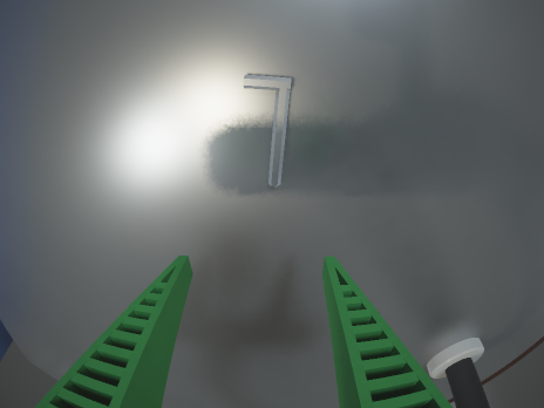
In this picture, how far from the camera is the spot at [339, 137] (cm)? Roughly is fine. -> approximately 14 centimetres
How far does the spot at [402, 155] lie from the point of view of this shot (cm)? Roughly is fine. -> approximately 14 centimetres
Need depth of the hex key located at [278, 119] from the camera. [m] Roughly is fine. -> approximately 0.13 metres
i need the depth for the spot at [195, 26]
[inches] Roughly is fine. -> approximately 4 inches
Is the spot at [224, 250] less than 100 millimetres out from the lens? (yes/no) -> no
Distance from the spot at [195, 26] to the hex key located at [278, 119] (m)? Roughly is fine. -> approximately 0.07 metres
